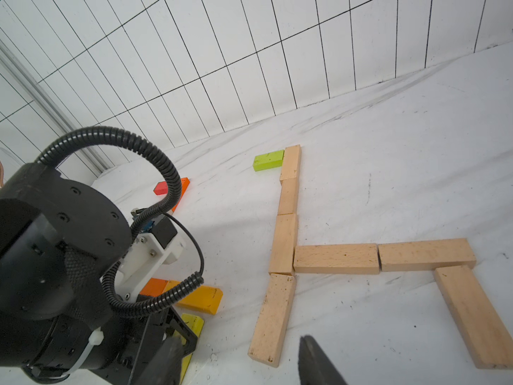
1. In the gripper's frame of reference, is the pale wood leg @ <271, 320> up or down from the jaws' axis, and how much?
Down 0.122 m.
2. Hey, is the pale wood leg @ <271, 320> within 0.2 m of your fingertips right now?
Yes.
